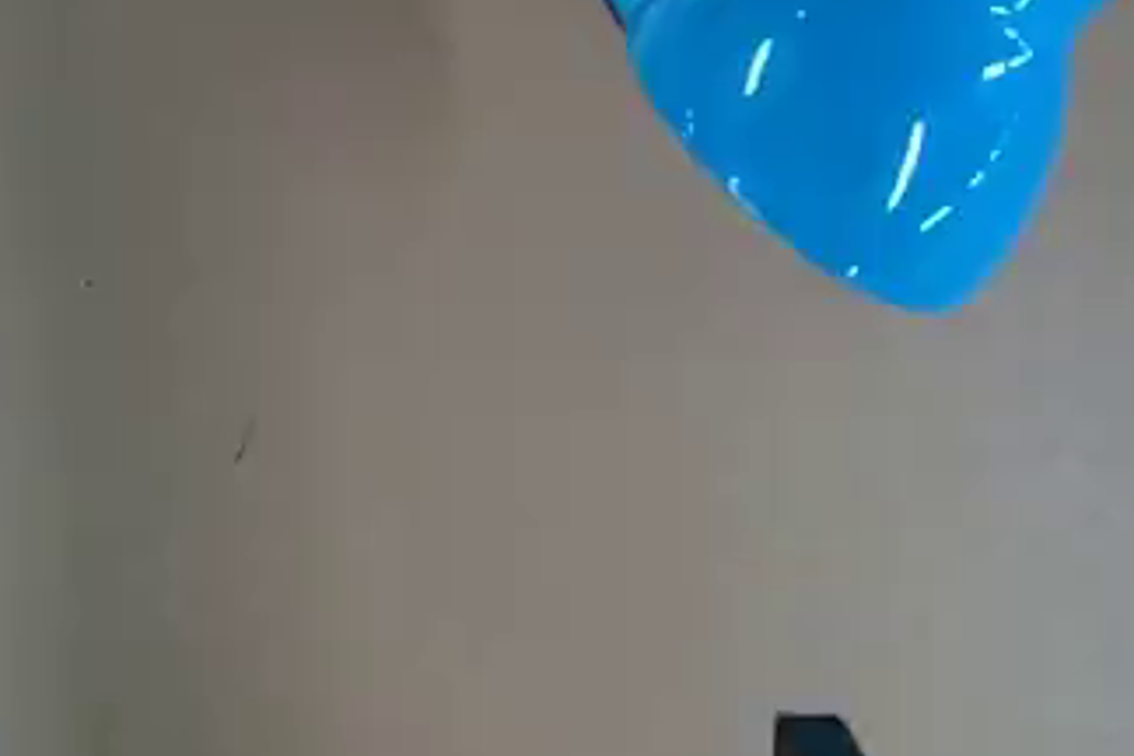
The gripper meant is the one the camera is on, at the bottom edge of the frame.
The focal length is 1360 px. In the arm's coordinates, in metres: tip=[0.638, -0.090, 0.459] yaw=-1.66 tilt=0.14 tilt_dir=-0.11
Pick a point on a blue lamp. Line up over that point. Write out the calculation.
Blue lamp: pixel (852, 22)
Spot straight below the gripper: (446, 395)
Gap right in the image: about 0.091 m
Gap up in the image: about 0.105 m
Image right, in the arm's axes = (cos(yaw), sin(yaw)) = (cos(-1.66), sin(-1.66)) = (-0.089, -0.996)
Image up, in the arm's axes = (-sin(yaw), cos(yaw)) = (0.996, -0.089)
Move = gap right * image right + gap up * image up = 0.091 * (-0.089, -0.996) + 0.105 * (0.996, -0.089) = (0.096, -0.100) m
Goal = tip + move = (0.638, -0.090) + (0.096, -0.100) = (0.734, -0.190) m
Distance to move = sqrt(0.096^2 + (-0.100)^2) = 0.139 m
Lined up before the move (within 0.02 m)? 0.139 >= 0.02, so no
